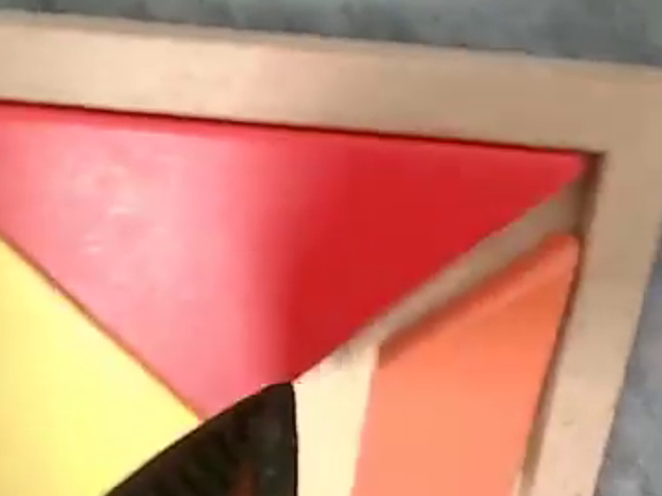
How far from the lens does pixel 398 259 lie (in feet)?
0.384

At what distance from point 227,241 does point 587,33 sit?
0.188 feet

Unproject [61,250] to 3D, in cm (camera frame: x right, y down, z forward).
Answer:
(-3.8, 0.0, 12.1)

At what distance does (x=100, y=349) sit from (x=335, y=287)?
3.8 centimetres

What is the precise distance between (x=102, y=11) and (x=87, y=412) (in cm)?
6.1

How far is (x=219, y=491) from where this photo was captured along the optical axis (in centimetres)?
10.2

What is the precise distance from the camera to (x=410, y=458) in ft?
0.437

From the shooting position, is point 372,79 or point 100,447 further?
point 100,447

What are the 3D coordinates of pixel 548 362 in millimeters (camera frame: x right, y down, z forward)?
(33, 18, 125)

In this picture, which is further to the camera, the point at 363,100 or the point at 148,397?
the point at 148,397

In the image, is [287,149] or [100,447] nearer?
[287,149]

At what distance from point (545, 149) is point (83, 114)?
2.43 inches

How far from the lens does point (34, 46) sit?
109mm

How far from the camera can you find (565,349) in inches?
4.78

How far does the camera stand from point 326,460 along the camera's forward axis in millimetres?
140

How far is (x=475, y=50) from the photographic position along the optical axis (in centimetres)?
11.4

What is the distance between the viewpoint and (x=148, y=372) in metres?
0.129

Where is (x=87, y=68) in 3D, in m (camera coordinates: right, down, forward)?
(-0.031, -0.023, 0.110)

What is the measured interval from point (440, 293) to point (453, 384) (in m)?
0.014

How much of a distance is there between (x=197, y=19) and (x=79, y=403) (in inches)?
2.44

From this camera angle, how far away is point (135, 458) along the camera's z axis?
13.6 centimetres
